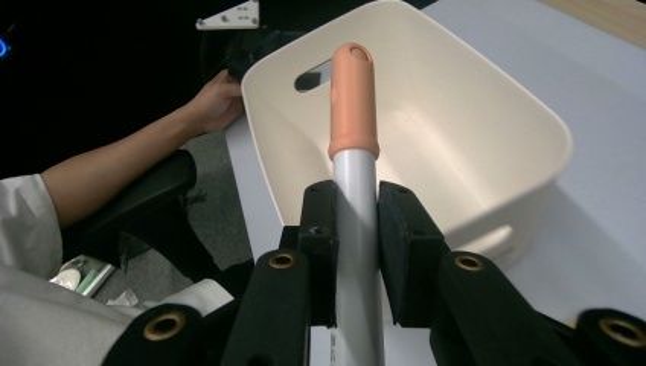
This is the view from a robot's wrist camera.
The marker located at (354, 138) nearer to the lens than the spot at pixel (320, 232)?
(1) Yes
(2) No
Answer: (2)
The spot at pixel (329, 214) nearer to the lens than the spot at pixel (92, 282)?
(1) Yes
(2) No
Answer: (1)
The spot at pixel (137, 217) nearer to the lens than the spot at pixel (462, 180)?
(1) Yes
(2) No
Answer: (2)
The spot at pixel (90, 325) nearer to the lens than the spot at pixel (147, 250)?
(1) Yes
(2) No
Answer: (1)
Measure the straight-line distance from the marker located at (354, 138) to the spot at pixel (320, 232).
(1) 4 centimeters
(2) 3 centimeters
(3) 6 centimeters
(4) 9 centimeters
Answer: (1)
